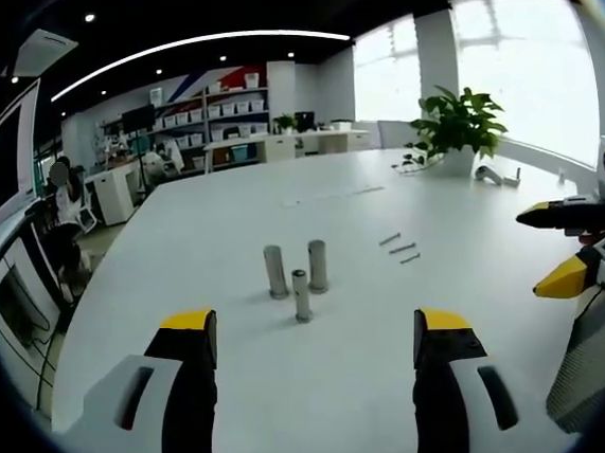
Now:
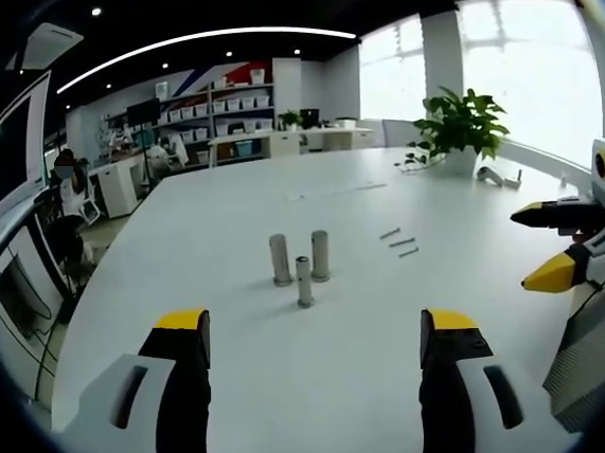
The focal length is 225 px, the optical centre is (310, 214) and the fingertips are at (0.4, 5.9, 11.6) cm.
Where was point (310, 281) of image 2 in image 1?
[308, 293]
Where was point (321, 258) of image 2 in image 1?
[319, 269]
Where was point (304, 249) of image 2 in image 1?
[300, 261]
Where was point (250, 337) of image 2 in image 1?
[247, 352]
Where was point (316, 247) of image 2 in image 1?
[313, 257]
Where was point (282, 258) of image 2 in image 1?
[277, 270]
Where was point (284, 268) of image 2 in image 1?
[280, 279]
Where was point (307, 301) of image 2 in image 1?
[305, 315]
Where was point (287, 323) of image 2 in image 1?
[286, 337]
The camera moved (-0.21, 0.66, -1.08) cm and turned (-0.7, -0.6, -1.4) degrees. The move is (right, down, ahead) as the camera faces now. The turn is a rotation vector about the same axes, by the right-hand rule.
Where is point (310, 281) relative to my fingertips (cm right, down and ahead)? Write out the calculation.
Same point in image 1: (308, 293)
Lens distortion: small
Corrected for the turn = (308, 293) rotated by (0.7, 0.6, 1.4) degrees = (308, 290)
Disparity in y = 290 - 281 = 9 px, too small to triangulate
Depth ≈ 22.6 cm
Right of the camera ≈ 0.1 cm
Down from the camera ≈ 7.0 cm
Offset = (right, down, depth) - fingertips = (0.1, 7.0, 22.6) - (0.4, 5.9, 11.6) = (-0.3, 1.1, 11.0) cm
Would the fingertips close on that exact spot? no
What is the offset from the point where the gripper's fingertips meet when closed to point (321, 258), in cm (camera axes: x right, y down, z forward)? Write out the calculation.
Same point in image 1: (319, 269)
Lens distortion: small
Corrected for the turn = (319, 269) rotated by (0.7, 0.6, 1.4) degrees = (320, 266)
Disparity in y = 266 - 258 = 8 px, too small to triangulate
Depth ≈ 26.1 cm
Right of the camera ≈ 1.4 cm
Down from the camera ≈ 5.2 cm
Offset = (right, down, depth) - fingertips = (1.4, 5.2, 26.1) - (0.4, 5.9, 11.6) = (1.0, -0.7, 14.5) cm
Would the fingertips close on that exact spot? no
